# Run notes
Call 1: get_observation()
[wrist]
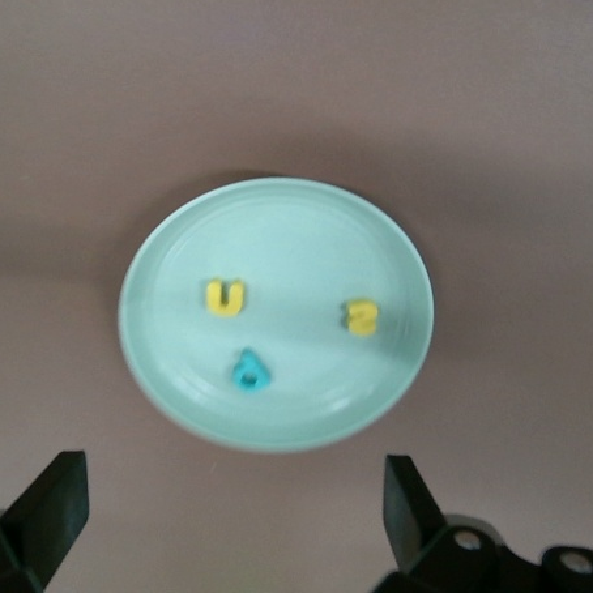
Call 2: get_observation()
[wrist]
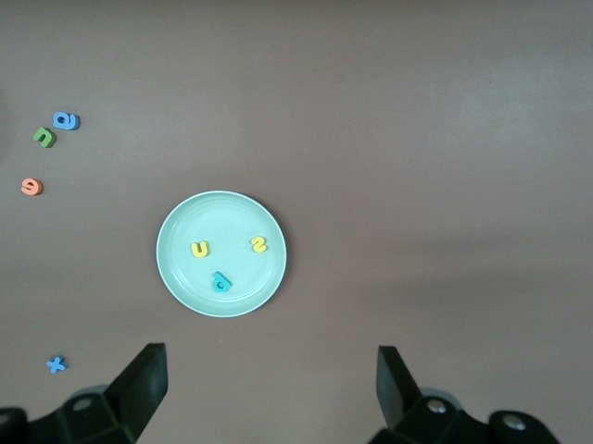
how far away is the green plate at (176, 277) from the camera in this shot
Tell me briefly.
Looks like 56.8 cm.

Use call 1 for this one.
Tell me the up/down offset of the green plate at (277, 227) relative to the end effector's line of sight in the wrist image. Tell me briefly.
Nudge it 7.5 cm up.

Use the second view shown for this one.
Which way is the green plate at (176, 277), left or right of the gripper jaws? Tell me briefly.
Left, as far as I can tell.

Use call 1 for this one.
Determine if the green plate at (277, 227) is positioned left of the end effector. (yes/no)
No

